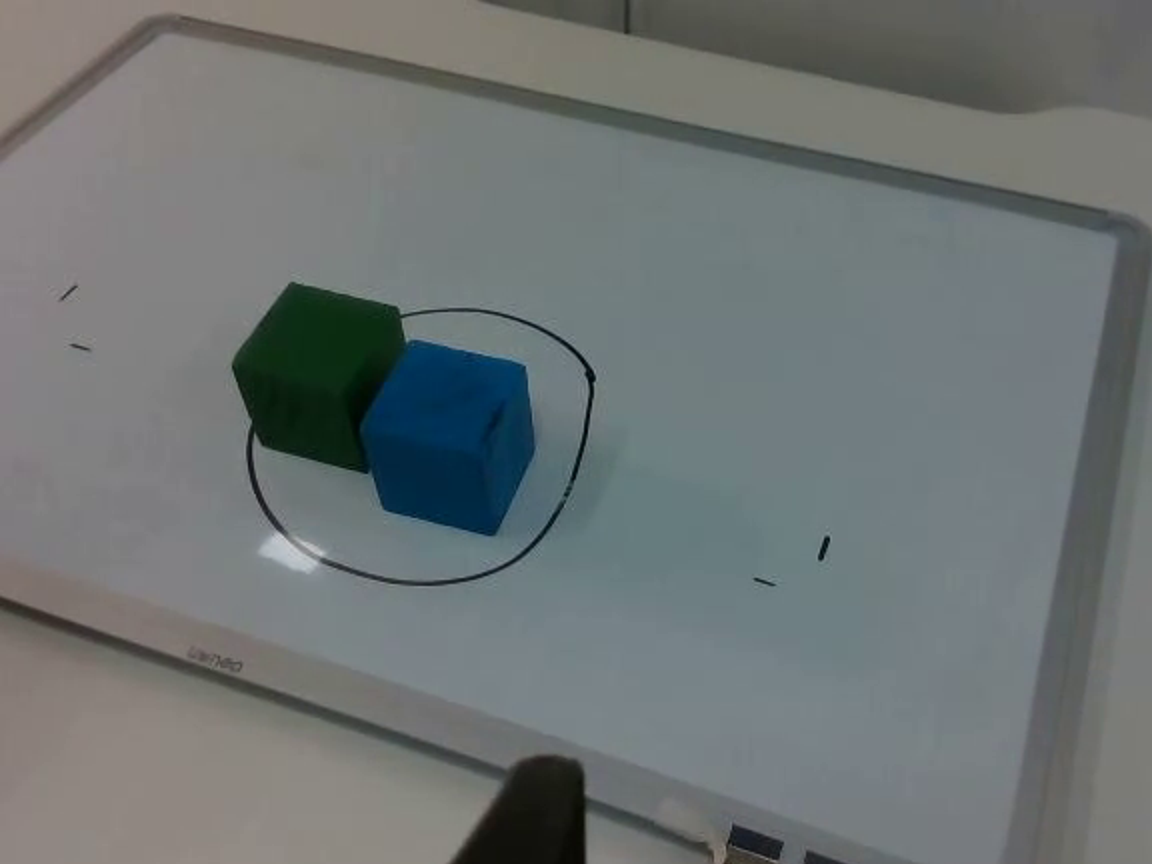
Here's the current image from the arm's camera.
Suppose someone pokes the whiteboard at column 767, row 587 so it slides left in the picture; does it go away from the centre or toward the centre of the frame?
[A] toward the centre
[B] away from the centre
A
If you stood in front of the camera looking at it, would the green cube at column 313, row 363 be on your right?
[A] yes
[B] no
A
